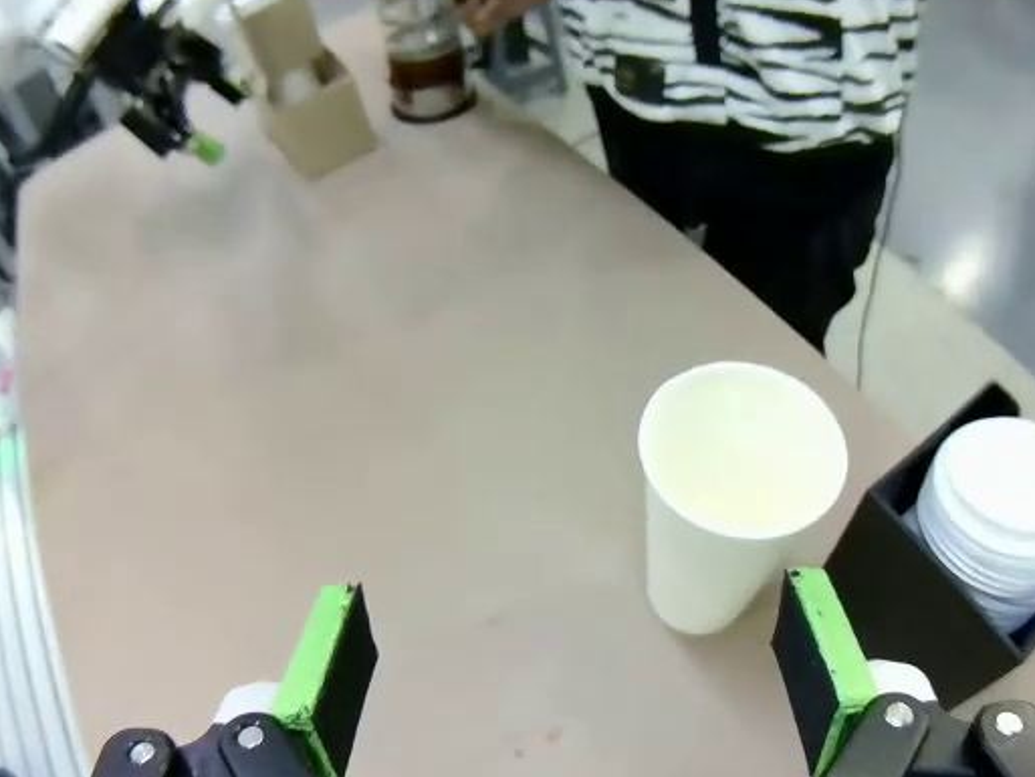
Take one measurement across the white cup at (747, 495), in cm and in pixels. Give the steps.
Physical size ≈ 8.2 cm
Opposite edges: (646, 502), (839, 489)
Size in pixels = √((839 − 646)² + (502 − 489)²) = 193 px
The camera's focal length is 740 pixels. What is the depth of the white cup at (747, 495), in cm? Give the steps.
Distance from the camera = focal length × physical size ÷ size in pixels = 740 × 8.2 ÷ 193 = 31.4 cm
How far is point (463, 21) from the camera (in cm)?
70.8
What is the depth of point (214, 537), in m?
0.484
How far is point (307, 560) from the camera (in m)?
0.468
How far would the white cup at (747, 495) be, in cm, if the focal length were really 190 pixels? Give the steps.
Distance from the camera = focal length × physical size ÷ size in pixels = 190 × 8.2 ÷ 193 = 8.1 cm
